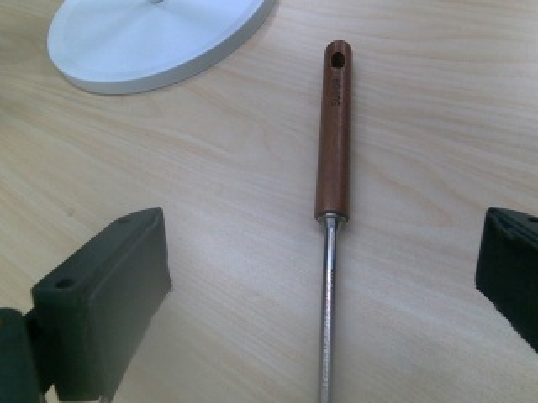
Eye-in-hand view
If you read the image row by row starting at the top edge, which of the thin metal shank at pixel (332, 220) or the brown wooden handle comes up first? -> the brown wooden handle
Pushing a blind up over this picture from the bottom, which disappears first: the thin metal shank or the brown wooden handle? -> the thin metal shank
